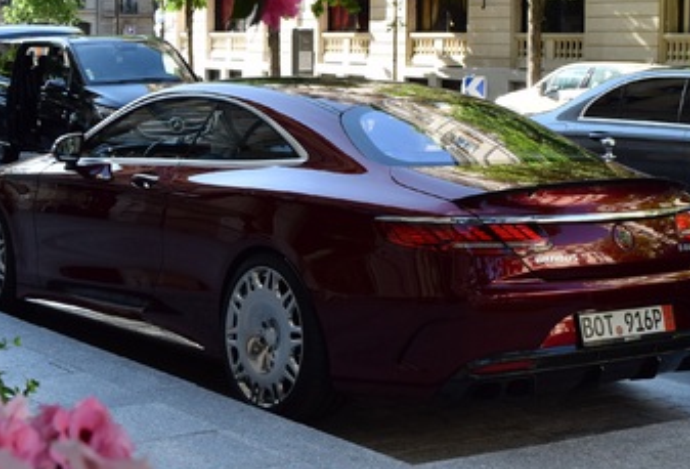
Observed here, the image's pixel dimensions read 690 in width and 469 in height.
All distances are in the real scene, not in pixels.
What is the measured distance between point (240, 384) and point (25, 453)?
5.38m

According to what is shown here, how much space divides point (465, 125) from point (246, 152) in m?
1.04

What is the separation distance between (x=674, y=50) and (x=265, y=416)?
33220mm

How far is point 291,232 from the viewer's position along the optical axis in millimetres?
7274

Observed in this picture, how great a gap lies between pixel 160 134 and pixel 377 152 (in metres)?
1.80

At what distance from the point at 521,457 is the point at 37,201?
4.19 m

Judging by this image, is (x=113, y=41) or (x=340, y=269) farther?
(x=113, y=41)

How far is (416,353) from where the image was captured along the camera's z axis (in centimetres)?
670

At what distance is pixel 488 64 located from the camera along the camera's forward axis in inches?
1713

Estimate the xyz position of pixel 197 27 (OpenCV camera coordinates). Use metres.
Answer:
(-4.93, -6.92, 56.63)

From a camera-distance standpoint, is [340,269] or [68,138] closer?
[340,269]

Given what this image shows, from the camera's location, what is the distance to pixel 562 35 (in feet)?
136

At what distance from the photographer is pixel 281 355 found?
731 centimetres

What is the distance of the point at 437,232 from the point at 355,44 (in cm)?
4207

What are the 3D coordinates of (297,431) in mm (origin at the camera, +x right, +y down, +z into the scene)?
(-176, 732, 6361)

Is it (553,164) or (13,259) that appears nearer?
(553,164)

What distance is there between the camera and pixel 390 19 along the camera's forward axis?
4709cm

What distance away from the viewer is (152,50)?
21.7 metres

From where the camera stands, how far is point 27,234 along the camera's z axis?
961 cm

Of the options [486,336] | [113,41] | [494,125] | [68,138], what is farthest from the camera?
[113,41]

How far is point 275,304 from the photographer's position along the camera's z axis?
7.36 m

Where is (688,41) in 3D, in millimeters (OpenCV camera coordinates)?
(7642, -4282, 37998)

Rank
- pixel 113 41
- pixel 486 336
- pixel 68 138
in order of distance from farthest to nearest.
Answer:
pixel 113 41 > pixel 68 138 > pixel 486 336
